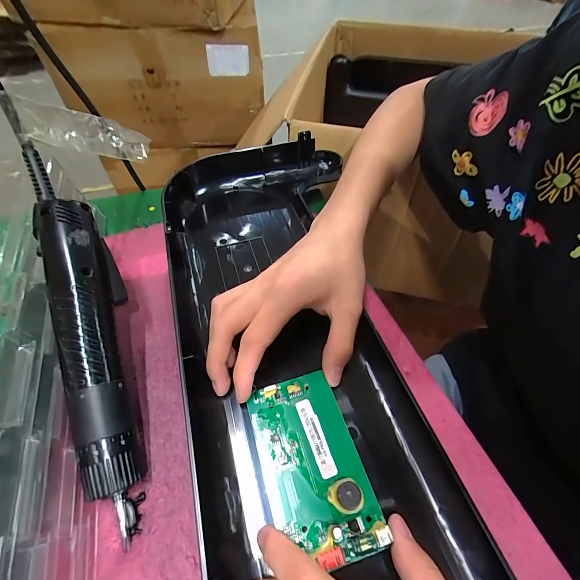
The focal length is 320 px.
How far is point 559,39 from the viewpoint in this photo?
228 mm

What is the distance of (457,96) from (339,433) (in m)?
0.31

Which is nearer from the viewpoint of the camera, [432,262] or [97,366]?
[97,366]

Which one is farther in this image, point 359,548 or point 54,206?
point 54,206

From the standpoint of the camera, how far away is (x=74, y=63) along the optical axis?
76.3 centimetres

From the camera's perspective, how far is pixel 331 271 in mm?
231

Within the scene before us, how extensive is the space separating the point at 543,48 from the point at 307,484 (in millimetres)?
349

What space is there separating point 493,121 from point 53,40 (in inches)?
39.00

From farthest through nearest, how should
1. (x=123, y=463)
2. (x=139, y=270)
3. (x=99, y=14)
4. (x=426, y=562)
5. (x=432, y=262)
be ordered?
1. (x=99, y=14)
2. (x=432, y=262)
3. (x=139, y=270)
4. (x=123, y=463)
5. (x=426, y=562)

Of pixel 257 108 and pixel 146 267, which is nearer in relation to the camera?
pixel 146 267

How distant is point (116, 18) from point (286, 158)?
71.7cm

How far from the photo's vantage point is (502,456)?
13.44 inches

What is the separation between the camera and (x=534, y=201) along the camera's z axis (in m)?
0.26

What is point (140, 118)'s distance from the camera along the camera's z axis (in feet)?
2.89

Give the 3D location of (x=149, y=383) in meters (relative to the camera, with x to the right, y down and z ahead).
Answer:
(-0.107, 0.072, 0.244)

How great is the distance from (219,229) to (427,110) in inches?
9.57

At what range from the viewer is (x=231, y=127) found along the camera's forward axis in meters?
0.91

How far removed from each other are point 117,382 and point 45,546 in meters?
0.09

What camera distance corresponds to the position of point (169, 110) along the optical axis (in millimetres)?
861

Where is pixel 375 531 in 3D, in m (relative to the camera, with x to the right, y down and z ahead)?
(0.046, 0.131, 0.173)

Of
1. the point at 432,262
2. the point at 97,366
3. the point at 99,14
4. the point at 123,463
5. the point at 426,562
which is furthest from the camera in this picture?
the point at 99,14

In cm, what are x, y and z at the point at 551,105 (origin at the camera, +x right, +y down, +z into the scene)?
(18.5, -13.1, 22.6)

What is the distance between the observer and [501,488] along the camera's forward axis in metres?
0.20
